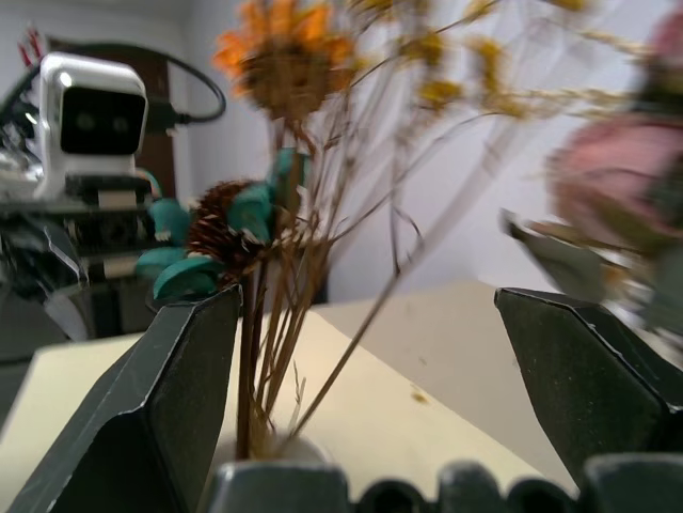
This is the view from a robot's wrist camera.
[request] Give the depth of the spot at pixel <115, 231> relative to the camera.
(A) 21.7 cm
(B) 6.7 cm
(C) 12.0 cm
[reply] (A)
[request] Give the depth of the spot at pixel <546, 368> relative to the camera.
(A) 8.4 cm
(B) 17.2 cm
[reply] (A)
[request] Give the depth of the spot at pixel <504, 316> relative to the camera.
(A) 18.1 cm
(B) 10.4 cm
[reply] (B)
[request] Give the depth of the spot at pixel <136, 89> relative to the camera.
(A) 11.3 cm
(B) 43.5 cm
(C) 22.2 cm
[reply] (C)
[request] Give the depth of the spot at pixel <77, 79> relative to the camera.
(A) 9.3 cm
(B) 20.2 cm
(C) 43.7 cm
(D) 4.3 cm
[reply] (B)
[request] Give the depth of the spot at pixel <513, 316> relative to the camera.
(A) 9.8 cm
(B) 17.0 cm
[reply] (A)
